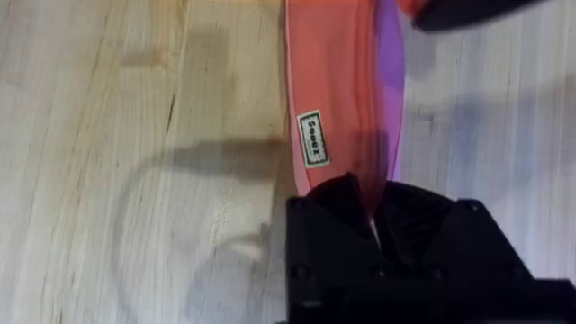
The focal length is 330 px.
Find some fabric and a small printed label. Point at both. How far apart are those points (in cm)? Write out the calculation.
Fabric: pixel (345, 67), depth: about 18.0 cm
Small printed label: pixel (317, 158), depth: about 20.2 cm
Gap in the image plane: about 5.1 cm
Depth gap = 20.2 - 18.0 = 2.2 cm
Distance = sqrt(gap in the image plane^2 + depth gap^2) = sqrt(5.1^2 + 2.2^2) = 5.6 cm
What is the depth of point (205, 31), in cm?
26.7
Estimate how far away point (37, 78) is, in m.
0.26
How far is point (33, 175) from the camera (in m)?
0.25
